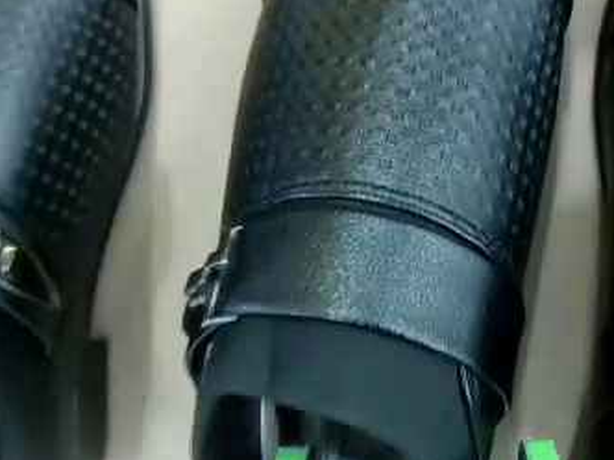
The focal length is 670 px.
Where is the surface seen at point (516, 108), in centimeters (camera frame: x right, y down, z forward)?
(4.7, -2.8, 14.5)

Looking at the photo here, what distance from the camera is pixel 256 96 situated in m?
0.16

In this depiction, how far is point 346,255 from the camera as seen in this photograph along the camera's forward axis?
0.408 ft

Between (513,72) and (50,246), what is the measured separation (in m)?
0.13

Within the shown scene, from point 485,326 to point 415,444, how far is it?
29mm

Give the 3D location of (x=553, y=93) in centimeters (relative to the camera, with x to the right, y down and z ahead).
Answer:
(6.1, -3.5, 15.8)

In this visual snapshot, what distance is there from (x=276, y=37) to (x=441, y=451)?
0.343 ft

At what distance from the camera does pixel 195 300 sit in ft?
0.47

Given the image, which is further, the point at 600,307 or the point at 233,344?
the point at 600,307

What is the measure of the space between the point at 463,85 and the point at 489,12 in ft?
0.07

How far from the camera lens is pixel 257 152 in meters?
0.15

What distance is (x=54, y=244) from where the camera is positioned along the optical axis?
0.18 m

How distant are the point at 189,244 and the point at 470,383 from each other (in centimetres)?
12.7

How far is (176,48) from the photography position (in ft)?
0.70

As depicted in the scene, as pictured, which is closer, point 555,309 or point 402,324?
point 402,324

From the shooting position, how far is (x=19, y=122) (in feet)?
0.56

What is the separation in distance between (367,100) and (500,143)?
3.0cm

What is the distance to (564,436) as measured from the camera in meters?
0.21

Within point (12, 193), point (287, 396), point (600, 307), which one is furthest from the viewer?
point (600, 307)

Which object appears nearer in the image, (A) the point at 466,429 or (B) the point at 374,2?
(A) the point at 466,429

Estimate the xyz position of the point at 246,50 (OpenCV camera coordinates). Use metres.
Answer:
(-0.020, -0.057, 0.209)

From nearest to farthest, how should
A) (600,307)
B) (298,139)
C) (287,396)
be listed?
(287,396), (298,139), (600,307)

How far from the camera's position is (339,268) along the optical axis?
12.4 centimetres
